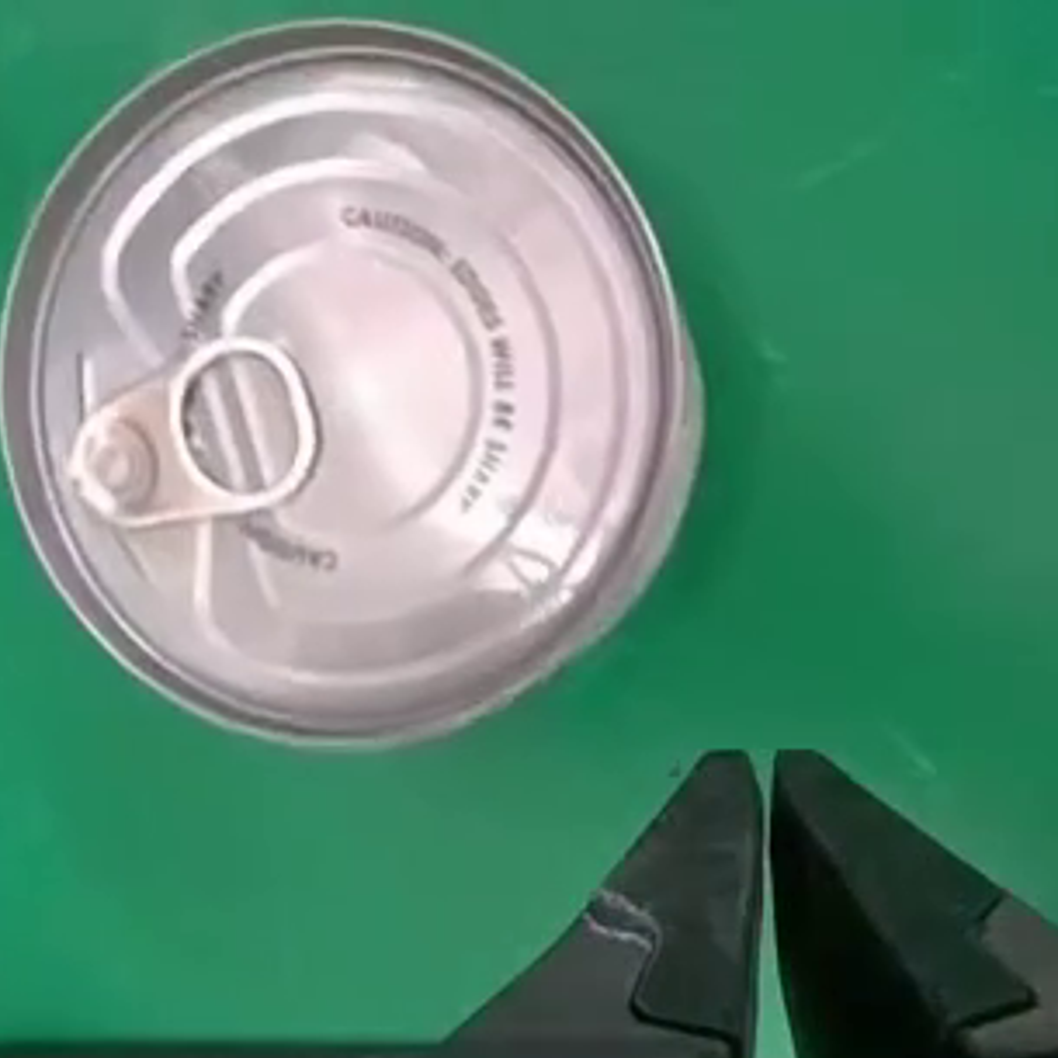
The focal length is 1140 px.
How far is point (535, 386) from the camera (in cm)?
13.1
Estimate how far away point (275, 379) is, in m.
0.135
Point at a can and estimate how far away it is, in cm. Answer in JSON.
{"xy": [352, 397], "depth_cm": 13.4}
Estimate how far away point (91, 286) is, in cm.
13.9
